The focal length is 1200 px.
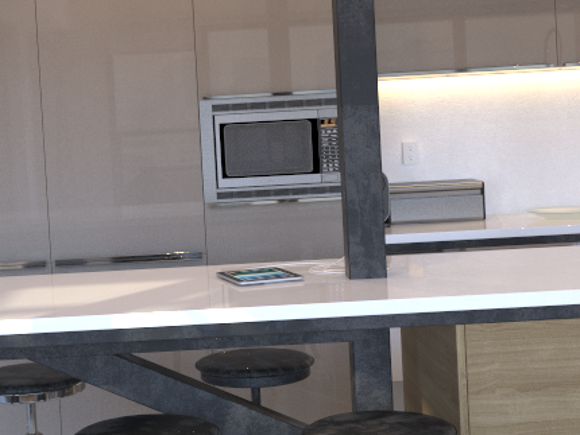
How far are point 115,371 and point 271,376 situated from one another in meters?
0.48

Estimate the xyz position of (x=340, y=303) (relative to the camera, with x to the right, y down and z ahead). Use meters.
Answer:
(0.12, 0.20, 2.87)

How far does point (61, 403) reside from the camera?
15.1ft

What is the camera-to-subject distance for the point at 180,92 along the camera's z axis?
4.55m

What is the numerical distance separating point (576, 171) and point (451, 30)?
948 mm

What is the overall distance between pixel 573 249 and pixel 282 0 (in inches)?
60.9

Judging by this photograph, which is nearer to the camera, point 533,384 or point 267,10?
point 533,384

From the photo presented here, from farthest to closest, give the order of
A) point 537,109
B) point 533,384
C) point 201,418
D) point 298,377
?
point 537,109 → point 298,377 → point 201,418 → point 533,384

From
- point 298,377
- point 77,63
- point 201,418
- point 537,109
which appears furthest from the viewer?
point 537,109

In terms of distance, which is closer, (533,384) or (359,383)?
(533,384)

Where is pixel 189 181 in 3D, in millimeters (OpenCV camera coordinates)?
(-387, -140, 4580)

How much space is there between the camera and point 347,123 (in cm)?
320

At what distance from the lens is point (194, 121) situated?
4.56 metres

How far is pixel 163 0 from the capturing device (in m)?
4.51

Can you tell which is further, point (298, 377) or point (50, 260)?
point (50, 260)

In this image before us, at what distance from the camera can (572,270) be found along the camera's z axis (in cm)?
324

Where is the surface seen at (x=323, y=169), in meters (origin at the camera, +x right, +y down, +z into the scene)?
(0.12, -0.19, 4.62)

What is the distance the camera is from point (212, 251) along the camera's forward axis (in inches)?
181

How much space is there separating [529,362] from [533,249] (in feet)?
2.70

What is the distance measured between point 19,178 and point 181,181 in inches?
24.5

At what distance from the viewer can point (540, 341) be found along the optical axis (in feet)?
9.60

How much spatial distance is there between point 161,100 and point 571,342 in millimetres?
2117

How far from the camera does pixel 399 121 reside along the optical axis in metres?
5.23
